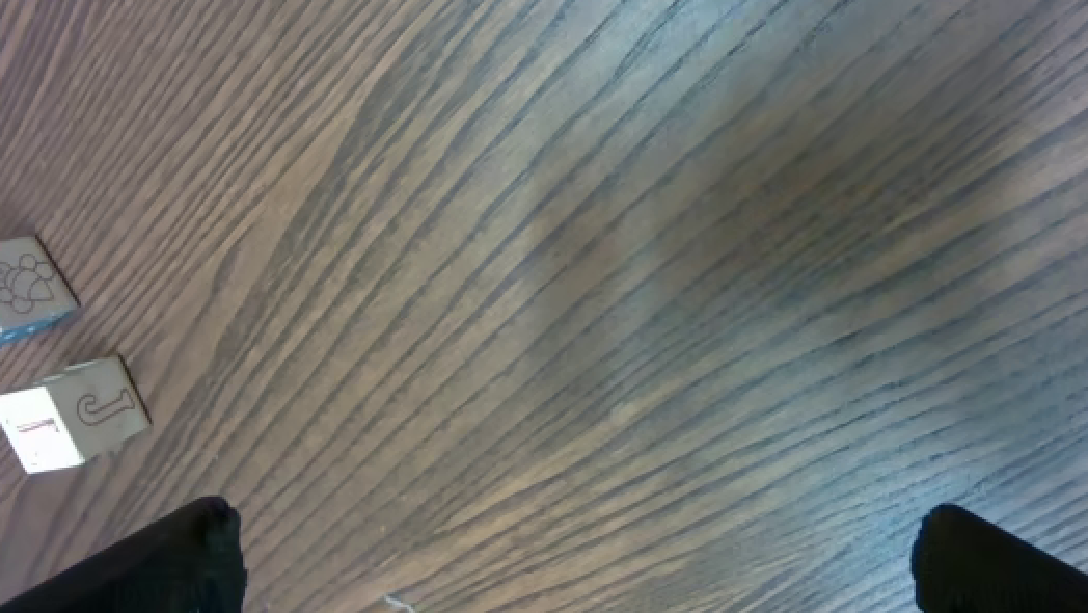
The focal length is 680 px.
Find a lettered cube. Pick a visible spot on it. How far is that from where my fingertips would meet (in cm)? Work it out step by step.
Where the fingertips would meet: at (592, 537), depth ≈ 9.5 cm
Lettered cube: at (67, 418), depth ≈ 23.2 cm
Forward = object depth - fingertip depth = 23.2 - 9.5 = 13.7 cm
Right of the fingertips ≈ -18.3 cm
Down from the fingertips ≈ 1.0 cm
Straight-line distance = √(forward² + right² + down²) = √(13.7² + (-18.3)² + 1.0²) = 22.9 cm
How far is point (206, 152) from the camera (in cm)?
21.6
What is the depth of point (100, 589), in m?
0.068
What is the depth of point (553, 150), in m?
0.187
